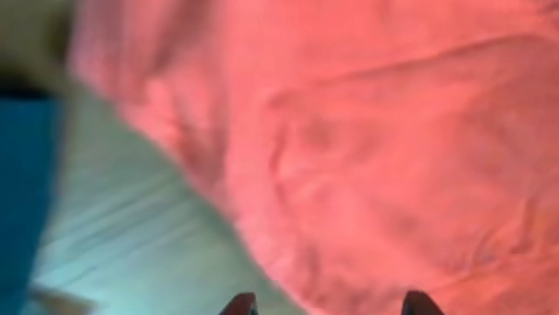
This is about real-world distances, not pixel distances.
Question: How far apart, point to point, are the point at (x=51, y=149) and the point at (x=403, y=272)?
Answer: 163 millimetres

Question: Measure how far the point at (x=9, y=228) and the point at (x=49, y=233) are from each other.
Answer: 35 millimetres

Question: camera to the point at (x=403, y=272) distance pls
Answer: 270 millimetres

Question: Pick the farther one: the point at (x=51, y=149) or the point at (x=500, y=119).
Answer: the point at (x=500, y=119)

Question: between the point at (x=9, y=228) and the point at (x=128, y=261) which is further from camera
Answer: the point at (x=128, y=261)

